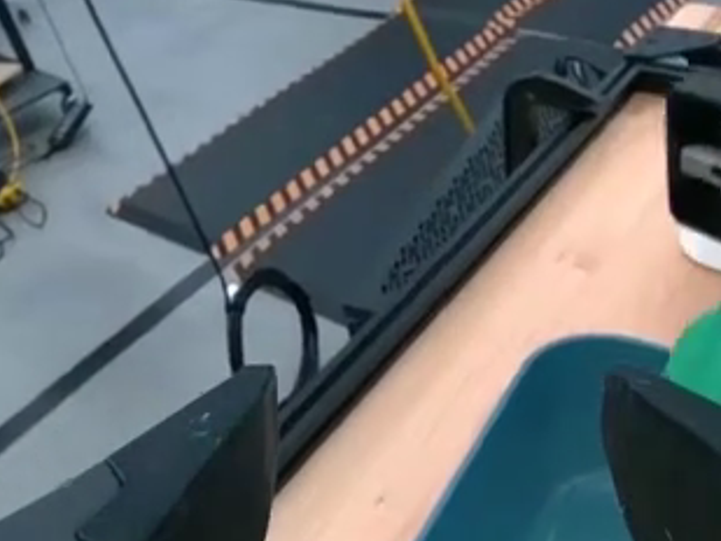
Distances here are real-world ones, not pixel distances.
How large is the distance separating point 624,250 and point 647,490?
15.10 inches

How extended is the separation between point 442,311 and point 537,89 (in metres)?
0.219

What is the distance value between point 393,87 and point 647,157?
6.365ft

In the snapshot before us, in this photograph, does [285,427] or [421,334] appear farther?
[421,334]

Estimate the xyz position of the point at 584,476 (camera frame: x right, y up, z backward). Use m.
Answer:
(0.100, -0.092, -0.334)

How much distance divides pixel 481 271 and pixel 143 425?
1.238m

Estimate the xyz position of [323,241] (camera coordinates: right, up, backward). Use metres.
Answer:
(-0.090, 0.071, -1.846)

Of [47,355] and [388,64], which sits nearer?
[47,355]

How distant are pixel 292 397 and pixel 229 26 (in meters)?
2.865

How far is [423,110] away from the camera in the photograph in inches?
88.29

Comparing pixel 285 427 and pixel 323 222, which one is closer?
pixel 285 427

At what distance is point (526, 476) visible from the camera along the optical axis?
0.308 metres

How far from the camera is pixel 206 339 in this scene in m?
1.707

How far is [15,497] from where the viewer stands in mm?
1462

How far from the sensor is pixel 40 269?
6.685ft

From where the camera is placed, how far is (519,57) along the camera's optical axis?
237.2 cm

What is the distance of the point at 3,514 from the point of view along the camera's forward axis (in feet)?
4.713

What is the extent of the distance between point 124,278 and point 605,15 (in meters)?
1.752

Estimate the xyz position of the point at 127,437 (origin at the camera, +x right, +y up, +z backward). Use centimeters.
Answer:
(-46.9, -33.6, -152.5)

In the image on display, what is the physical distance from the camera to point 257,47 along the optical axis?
2820mm

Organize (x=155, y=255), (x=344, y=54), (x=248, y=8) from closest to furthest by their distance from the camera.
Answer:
(x=155, y=255)
(x=344, y=54)
(x=248, y=8)

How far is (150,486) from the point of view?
0.228ft

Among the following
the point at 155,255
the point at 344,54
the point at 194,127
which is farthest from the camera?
the point at 344,54
